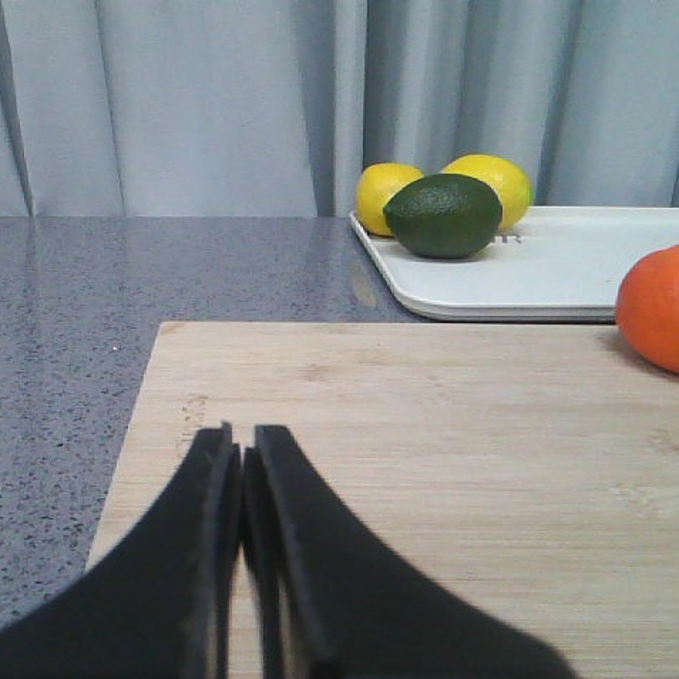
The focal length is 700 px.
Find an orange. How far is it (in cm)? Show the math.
Pixel: (656, 295)
Opposite edges: (655, 252), (655, 363)
Apparent size = 363 - 252 = 111 px
Physical size ≈ 5.4 cm
Depth = focal length × physical size / apparent size = 700 × 5.4 / 111 = 34.1 cm
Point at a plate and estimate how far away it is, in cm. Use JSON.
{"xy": [555, 269], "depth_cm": 52.6}
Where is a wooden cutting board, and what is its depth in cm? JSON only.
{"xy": [520, 456], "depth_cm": 26.9}
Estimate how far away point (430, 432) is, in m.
0.282
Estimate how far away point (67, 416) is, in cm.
32.4
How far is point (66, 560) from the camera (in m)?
0.234
